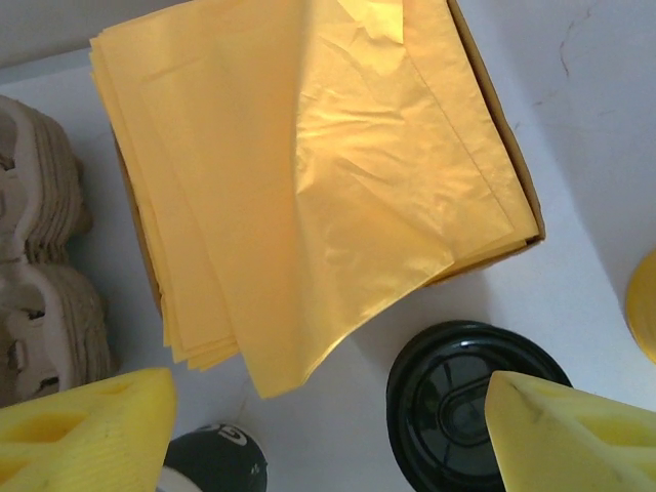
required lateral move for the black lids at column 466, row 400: Right.
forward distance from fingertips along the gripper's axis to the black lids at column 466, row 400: 8.1 centimetres.
